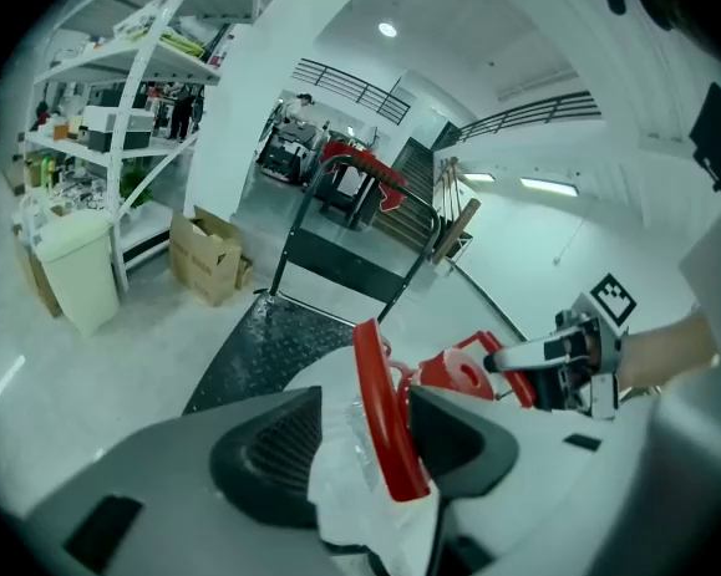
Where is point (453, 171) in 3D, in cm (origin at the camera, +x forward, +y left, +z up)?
(378.9, -219.2, 281.9)

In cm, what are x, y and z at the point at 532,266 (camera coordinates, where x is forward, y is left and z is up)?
(242.3, -282.6, 37.7)

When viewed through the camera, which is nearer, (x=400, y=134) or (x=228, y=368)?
(x=228, y=368)

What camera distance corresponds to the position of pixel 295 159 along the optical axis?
2473mm

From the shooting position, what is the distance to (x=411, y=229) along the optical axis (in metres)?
3.21

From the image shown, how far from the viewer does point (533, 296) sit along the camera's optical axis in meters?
2.25

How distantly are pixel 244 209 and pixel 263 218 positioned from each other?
0.484 feet

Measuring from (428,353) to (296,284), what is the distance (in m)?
1.10

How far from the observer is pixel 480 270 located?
138.92 inches

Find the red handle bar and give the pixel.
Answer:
(375, 388)

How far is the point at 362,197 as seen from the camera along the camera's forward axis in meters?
2.25

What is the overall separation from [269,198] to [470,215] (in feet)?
9.29

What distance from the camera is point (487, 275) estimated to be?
328.9 centimetres

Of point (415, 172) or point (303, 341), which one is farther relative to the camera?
point (415, 172)

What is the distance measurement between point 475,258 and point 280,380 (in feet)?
14.43

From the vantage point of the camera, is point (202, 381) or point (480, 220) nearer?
point (202, 381)

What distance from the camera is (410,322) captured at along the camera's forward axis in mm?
1427

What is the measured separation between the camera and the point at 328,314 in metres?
0.90
